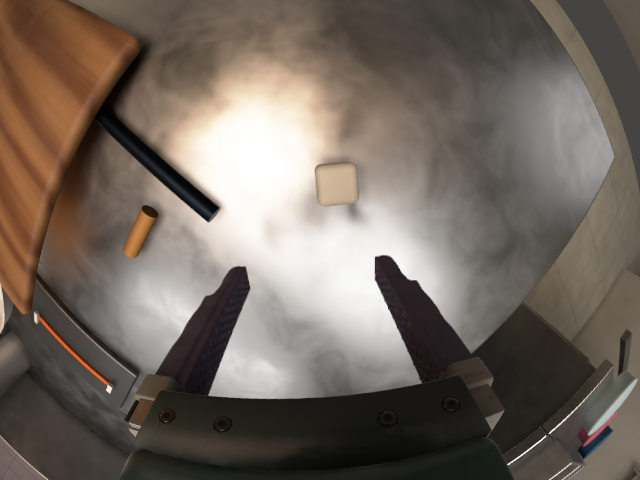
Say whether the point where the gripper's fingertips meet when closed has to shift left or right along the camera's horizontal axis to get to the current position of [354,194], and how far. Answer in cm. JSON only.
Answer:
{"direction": "right", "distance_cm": 3.0}

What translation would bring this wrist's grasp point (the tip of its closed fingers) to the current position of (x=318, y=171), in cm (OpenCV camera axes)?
(0.5, -6.8, 1.1)

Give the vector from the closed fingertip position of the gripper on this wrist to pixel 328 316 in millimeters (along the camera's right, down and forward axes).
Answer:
(14, 52, 80)

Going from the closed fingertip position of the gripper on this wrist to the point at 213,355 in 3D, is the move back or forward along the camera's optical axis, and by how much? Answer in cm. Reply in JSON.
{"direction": "back", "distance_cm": 7.0}

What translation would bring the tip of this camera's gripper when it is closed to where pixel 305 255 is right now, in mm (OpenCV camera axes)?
(-7, -8, 60)

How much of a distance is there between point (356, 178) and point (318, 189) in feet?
0.090

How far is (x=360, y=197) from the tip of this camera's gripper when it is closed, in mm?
82

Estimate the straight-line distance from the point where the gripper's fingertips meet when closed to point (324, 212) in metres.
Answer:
0.066

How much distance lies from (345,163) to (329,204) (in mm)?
31

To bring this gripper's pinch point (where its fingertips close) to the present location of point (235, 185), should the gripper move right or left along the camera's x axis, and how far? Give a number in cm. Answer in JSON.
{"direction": "left", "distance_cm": 6.3}

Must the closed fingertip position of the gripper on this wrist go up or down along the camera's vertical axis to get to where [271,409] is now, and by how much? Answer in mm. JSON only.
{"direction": "down", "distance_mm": 18}

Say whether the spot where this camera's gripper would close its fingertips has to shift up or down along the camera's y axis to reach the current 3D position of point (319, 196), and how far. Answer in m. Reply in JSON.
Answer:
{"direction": "up", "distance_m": 0.051}

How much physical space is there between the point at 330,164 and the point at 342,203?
0.094ft

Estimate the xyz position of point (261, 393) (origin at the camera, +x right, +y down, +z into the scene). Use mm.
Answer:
(-71, 186, 281)

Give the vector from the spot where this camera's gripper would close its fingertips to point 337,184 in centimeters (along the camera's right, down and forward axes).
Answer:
(1.8, -5.9, 1.3)

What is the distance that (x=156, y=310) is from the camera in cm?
24.2

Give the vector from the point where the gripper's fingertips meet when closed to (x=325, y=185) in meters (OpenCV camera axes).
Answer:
(0.009, -0.058, 0.013)

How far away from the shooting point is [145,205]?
202mm

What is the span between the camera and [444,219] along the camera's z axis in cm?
22.0

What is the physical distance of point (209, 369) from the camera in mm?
90
